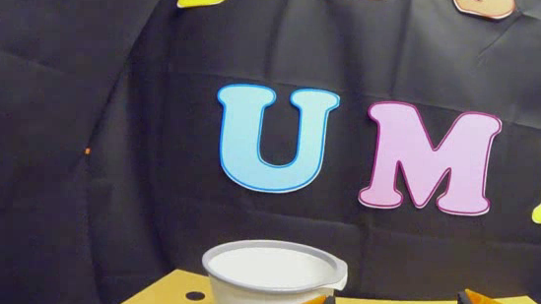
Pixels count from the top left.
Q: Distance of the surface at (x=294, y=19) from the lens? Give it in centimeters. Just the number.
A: 88
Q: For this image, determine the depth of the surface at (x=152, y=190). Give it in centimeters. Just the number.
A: 94
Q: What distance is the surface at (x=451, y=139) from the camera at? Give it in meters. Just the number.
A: 0.74
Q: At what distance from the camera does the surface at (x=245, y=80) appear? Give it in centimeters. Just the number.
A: 90
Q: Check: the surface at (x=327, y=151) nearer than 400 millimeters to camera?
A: no
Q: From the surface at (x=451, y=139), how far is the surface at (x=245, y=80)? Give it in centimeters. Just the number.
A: 61
